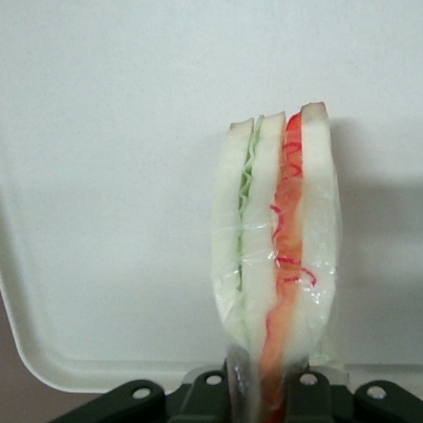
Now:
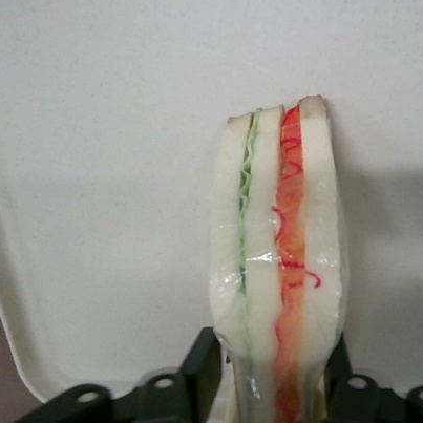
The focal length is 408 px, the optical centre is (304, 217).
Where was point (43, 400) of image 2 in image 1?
[44, 381]
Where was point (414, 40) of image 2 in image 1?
[374, 67]
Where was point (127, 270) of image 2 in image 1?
[124, 258]
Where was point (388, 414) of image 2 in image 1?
on the gripper
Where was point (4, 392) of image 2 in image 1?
[2, 373]
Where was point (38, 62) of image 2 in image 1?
[48, 73]
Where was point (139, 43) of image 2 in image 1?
[141, 60]
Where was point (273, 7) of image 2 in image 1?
[258, 35]
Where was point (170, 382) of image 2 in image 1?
on the gripper
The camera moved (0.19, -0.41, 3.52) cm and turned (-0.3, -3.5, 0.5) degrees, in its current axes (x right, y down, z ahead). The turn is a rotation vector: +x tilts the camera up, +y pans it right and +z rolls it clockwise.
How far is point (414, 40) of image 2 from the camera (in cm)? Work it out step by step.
Match in image 1: (374, 67)
Lens distortion: small
Without the rotation = (374, 67) rotated by (0.3, 3.5, -0.5) degrees = (399, 62)
Parallax in y = 62 − 40 = 22 px
Pixels from centre = 62 − 217 = -155 px
Depth = (focal length × move down − pixels from centre × move ahead) / parallax = (408 × (-0.41) − (-155) × 3.52) / 22 = (-167.28 − (-545.6)) / 22 = 378.32 / 22 = 17.2 cm
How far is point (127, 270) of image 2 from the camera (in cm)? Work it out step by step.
Match in image 1: (124, 258)
Lens distortion: small
Without the rotation = (124, 258) rotated by (0.3, 3.5, -0.5) degrees = (153, 256)
Parallax in x = 153 − 127 = 26 px
Pixels from centre = 153 − 304 = -151 px
Depth = (focal length × move right − pixels from centre × move ahead) / parallax = (408 × 0.19 − (-151) × 3.52) / 26 = (77.52 − (-531.52)) / 26 = 609.04 / 26 = 23.4 cm
